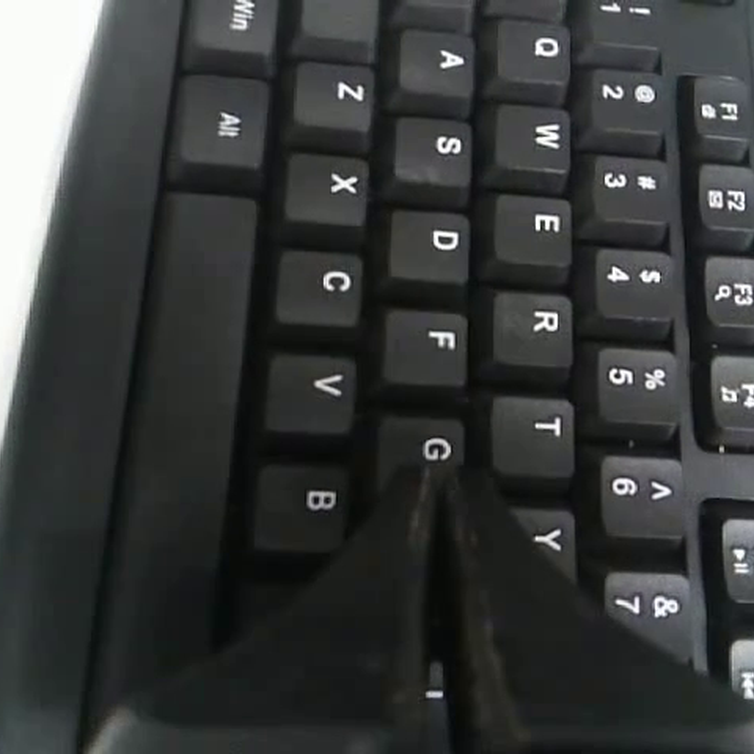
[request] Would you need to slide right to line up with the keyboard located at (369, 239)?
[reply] nope
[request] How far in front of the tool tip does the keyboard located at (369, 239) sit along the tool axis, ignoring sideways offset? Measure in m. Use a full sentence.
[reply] To be level with the keyboard located at (369, 239), the gripper must still advance 0.039 meters.
